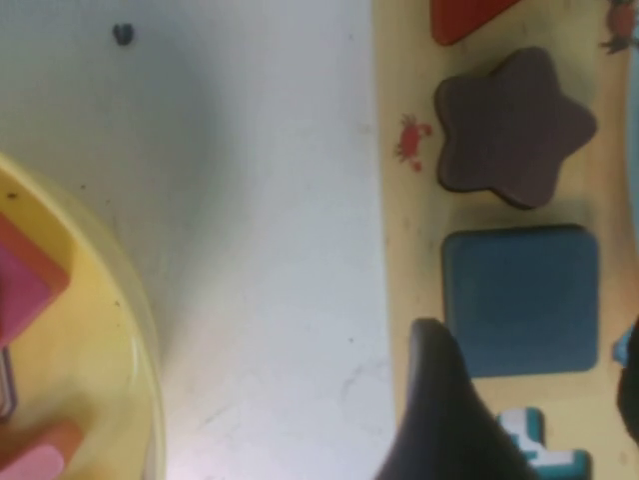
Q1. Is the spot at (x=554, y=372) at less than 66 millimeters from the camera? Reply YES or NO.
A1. NO

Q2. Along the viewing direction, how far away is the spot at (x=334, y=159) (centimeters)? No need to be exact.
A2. It's roughly 15 centimeters from the lens.

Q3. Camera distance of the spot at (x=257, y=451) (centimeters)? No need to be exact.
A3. 16 centimeters or so.

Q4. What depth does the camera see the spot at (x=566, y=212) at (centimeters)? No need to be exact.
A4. Roughly 15 centimeters from the viewpoint.

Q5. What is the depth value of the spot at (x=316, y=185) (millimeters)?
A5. It's about 152 millimeters away.

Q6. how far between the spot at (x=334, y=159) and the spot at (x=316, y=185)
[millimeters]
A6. Around 8 millimeters, point to point.

